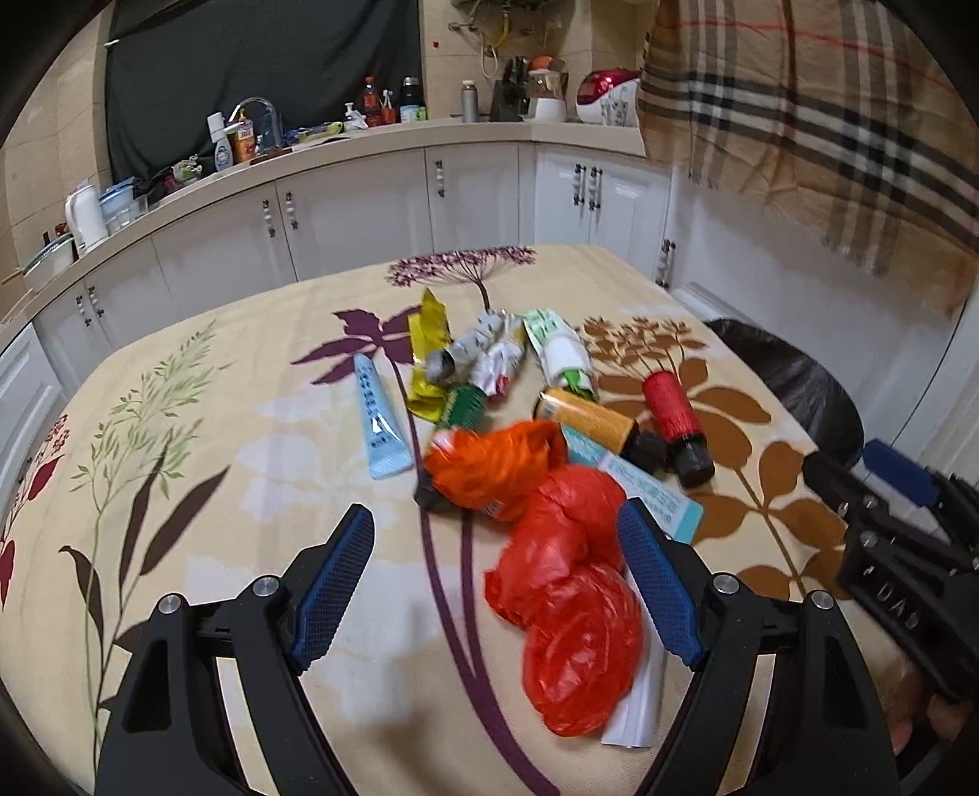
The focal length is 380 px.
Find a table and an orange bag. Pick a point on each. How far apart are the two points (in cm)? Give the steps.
Table: pixel (257, 428), depth ≈ 21.0 cm
Orange bag: pixel (495, 465), depth ≈ 14.4 cm
Difference in the image plane ≈ 15.6 cm
Depth difference = 21.0 - 14.4 = 6.6 cm
Distance = √(difference in the image plane² + depth difference²) = √(15.6² + 6.6²) = 16.9 cm
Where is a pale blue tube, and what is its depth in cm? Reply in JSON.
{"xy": [380, 417], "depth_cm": 20.1}
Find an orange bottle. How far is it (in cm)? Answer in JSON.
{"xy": [590, 422], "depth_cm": 18.1}
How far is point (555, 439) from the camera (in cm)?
16.0
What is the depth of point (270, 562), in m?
0.14
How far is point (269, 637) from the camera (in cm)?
5.4
